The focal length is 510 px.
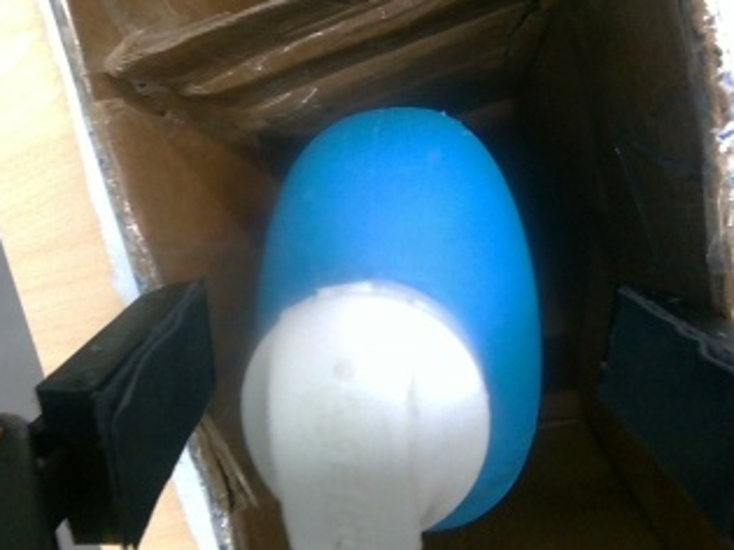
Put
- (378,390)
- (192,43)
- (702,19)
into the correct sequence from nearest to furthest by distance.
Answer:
1. (378,390)
2. (702,19)
3. (192,43)

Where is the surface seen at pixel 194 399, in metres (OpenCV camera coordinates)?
(-0.030, 0.021, 0.086)

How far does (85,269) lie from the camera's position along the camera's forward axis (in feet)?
0.996

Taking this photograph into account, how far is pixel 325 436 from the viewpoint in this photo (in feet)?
0.168

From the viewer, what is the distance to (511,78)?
0.187 m

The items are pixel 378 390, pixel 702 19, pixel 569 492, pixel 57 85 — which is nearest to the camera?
pixel 378 390

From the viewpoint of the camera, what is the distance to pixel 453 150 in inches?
3.29

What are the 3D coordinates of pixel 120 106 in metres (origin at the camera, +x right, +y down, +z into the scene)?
(-0.050, -0.034, 0.100)

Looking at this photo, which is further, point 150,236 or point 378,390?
point 150,236

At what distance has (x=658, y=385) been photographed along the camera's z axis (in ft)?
0.249

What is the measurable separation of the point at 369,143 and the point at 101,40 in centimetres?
5.9

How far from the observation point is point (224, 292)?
0.391 feet

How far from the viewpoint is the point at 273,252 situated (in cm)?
8.4

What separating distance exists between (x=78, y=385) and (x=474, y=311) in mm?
52

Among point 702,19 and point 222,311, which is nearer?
point 702,19

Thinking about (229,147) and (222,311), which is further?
(229,147)

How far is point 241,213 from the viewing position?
13.8 cm

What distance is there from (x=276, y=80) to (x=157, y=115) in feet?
0.120

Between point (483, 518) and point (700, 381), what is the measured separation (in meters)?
0.139

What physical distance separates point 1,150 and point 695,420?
374 millimetres

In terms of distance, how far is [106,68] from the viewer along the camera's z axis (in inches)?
3.89

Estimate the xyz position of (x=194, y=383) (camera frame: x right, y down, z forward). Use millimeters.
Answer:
(-30, 19, 86)

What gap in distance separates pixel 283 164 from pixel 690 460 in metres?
0.146
